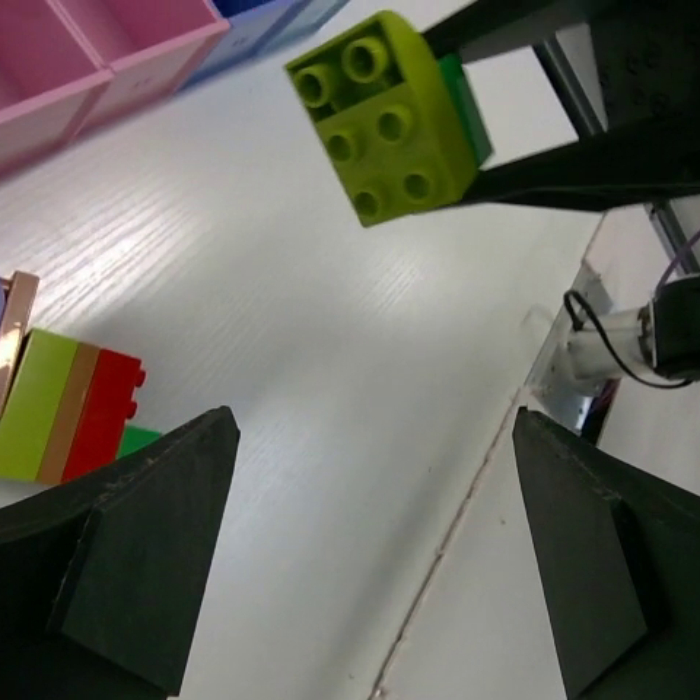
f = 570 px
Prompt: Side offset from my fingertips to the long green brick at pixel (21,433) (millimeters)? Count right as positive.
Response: -149

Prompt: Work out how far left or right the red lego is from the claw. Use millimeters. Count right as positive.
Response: -123

